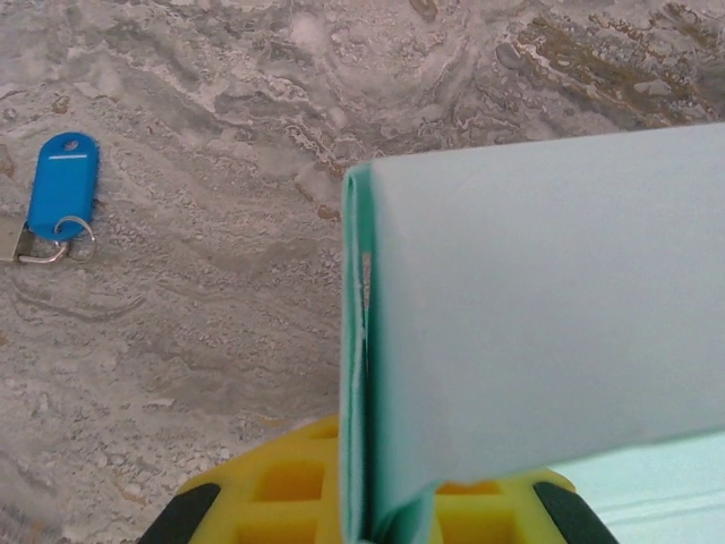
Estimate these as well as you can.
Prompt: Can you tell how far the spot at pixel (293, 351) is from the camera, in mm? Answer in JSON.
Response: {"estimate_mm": 163}

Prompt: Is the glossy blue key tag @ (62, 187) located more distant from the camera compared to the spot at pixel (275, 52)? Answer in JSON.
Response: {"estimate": false}

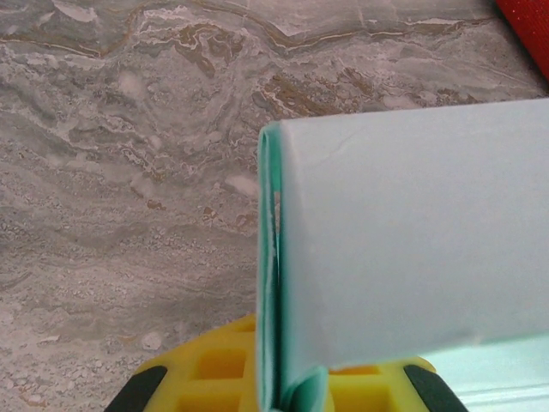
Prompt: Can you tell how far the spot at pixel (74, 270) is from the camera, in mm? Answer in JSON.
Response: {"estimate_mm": 196}

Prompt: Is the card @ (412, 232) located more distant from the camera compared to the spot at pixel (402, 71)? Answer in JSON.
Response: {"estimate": false}

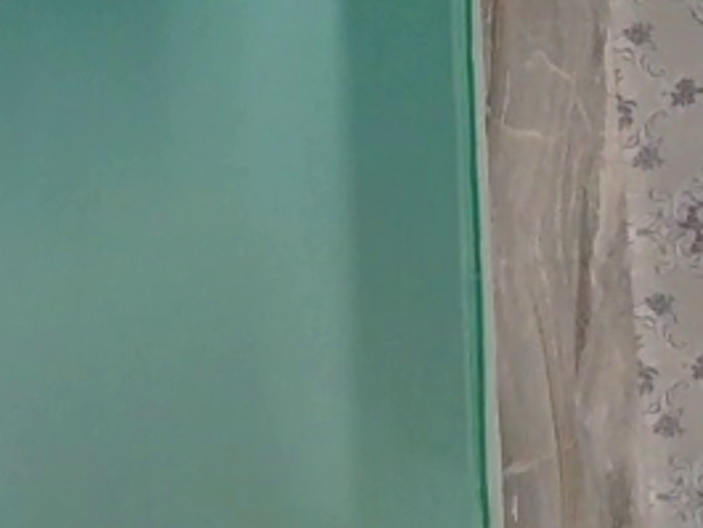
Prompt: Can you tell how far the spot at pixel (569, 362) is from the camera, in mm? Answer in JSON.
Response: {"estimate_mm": 351}

